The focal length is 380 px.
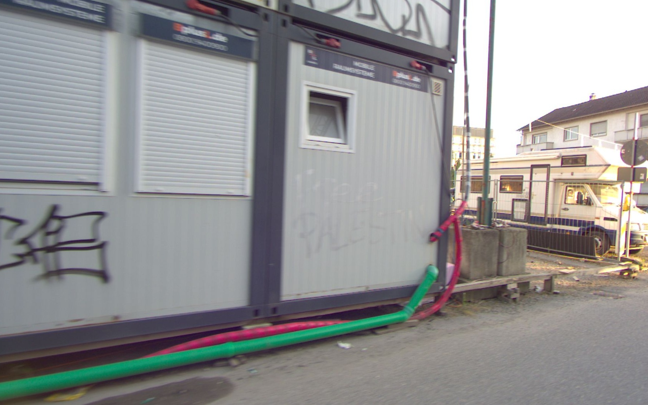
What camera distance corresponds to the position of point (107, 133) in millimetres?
2986

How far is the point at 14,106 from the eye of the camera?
2.69 meters

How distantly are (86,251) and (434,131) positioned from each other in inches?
148

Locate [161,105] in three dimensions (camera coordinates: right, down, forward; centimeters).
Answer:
(-132, -75, 312)

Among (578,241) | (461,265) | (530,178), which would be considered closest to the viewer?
(461,265)

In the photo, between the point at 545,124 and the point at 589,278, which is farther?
the point at 545,124

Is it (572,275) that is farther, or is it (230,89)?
(572,275)

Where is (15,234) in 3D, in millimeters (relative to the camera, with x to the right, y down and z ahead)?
(-2166, 218, 2744)

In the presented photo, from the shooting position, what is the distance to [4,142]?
2684 mm

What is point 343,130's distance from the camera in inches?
158

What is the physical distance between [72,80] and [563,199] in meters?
12.4

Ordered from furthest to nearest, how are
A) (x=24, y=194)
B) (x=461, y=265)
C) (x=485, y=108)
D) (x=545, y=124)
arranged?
(x=545, y=124) → (x=485, y=108) → (x=461, y=265) → (x=24, y=194)

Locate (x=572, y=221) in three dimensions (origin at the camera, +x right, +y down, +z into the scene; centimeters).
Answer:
(735, 55, 1081)

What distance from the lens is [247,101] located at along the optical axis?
346 centimetres

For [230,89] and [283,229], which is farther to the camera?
[283,229]

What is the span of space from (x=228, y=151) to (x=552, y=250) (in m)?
9.66

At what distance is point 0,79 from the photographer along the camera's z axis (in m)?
2.66

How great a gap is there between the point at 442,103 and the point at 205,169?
3.11 m

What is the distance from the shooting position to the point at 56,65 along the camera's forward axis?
2.79 metres

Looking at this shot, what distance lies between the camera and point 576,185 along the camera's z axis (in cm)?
1188

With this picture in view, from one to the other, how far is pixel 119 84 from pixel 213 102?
70 cm

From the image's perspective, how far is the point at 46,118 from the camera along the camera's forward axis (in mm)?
2782

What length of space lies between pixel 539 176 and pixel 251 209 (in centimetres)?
1103
